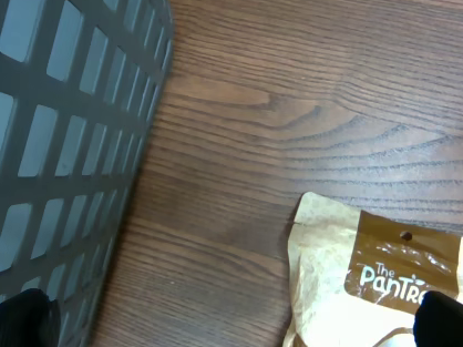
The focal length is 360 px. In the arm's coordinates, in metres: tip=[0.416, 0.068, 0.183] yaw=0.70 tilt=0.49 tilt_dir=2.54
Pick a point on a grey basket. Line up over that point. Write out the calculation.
Grey basket: pixel (20, 67)
Where the gripper would land: (257, 232)
Error right in the image ≈ -0.066 m
Error up in the image ≈ 0.070 m
Image right, in the arm's axes = (cos(yaw), sin(yaw)) = (cos(0.70), sin(0.70)) = (0.765, 0.644)
Image up, in the arm's axes = (-sin(yaw), cos(yaw)) = (-0.644, 0.765)
Move = error right × image right + error up × image up = -0.066 × (0.765, 0.644) + 0.070 × (-0.644, 0.765) = (-0.096, 0.011) m
Target = tip + move = (0.416, 0.068) + (-0.096, 0.011) = (0.320, 0.079) m
Distance to move = √((-0.096)² + 0.011²) = 0.097 m
Lined up already (within 0.02 m)? 0.097 ≥ 0.02, so no
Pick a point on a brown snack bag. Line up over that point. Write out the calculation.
Brown snack bag: pixel (370, 261)
Where the gripper would land: (257, 232)
Error right in the image ≈ 0.078 m
Error up in the image ≈ -0.015 m
Image right, in the arm's axes = (cos(yaw), sin(yaw)) = (cos(0.70), sin(0.70)) = (0.765, 0.644)
Image up, in the arm's axes = (-sin(yaw), cos(yaw)) = (-0.644, 0.765)
Move = error right × image right + error up × image up = 0.078 × (0.765, 0.644) + (-0.015) × (-0.644, 0.765) = (0.069, 0.039) m
Target = tip + move = (0.416, 0.068) + (0.069, 0.039) = (0.485, 0.107) m
Distance to move = √(0.069² + 0.039²) = 0.079 m
Lined up already (within 0.02 m)? 0.079 ≥ 0.02, so no
